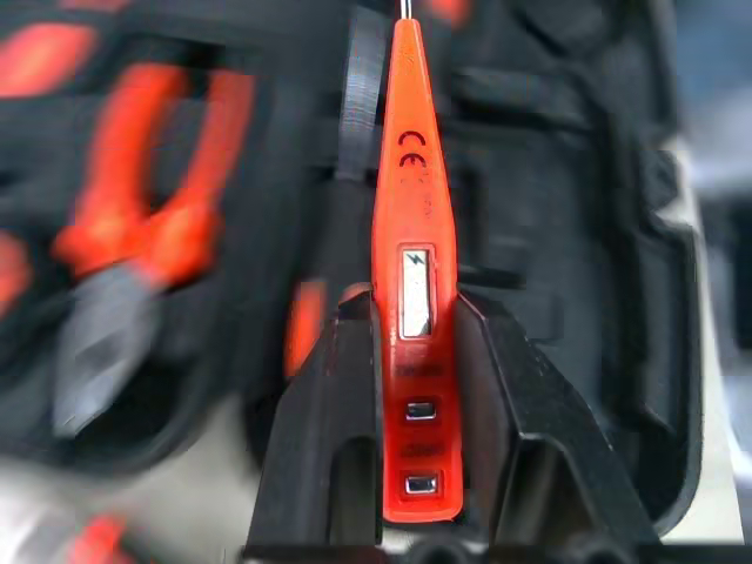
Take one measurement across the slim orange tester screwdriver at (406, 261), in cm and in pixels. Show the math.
Real span: about 1.7 cm
Opposite edges: (372, 262), (455, 260)
Span in the image = sqrt((455 - 372)^2 + (262 - 260)^2) = 83 px
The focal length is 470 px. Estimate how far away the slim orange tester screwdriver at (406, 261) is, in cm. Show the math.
Depth = focal length * real span / span in the image = 470 * 1.7 / 83 = 9.6 cm
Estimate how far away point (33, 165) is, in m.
0.16
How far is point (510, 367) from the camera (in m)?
0.07
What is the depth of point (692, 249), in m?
0.15
